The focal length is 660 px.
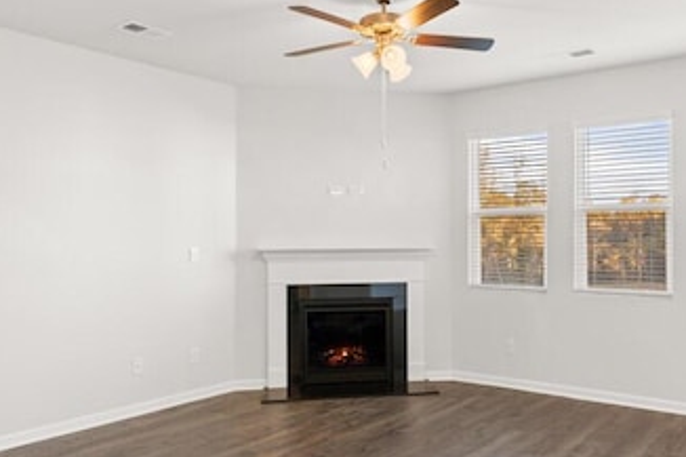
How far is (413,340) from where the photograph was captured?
6.04m

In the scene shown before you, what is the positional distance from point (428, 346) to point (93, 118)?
11.2ft

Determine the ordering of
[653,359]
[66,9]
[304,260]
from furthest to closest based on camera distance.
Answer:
[304,260] → [653,359] → [66,9]

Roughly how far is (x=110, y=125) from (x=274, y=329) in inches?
84.8

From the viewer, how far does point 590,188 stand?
5379 mm

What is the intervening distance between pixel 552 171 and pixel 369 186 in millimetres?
1676

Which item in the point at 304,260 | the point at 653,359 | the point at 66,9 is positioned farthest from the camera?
the point at 304,260

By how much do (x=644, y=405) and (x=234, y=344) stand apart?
3.51m

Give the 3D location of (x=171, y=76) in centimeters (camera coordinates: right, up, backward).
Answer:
(-137, 123, -560)

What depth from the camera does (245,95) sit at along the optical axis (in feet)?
20.0

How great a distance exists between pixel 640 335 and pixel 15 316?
14.8 feet

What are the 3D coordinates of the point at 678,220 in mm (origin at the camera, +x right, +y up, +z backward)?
(2581, 63, -4830)

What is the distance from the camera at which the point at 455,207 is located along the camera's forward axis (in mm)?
6216

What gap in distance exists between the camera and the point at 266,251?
5.94 m

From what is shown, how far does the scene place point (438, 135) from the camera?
6229 millimetres

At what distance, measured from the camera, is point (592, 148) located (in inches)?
211

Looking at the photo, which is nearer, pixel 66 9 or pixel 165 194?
pixel 66 9

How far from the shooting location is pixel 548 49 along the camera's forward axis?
184 inches

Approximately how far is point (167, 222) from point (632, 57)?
389cm

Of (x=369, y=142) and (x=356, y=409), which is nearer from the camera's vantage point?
(x=356, y=409)

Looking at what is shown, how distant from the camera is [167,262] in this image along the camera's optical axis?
555 cm

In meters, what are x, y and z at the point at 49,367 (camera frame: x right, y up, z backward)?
(-1.99, -0.96, -4.77)
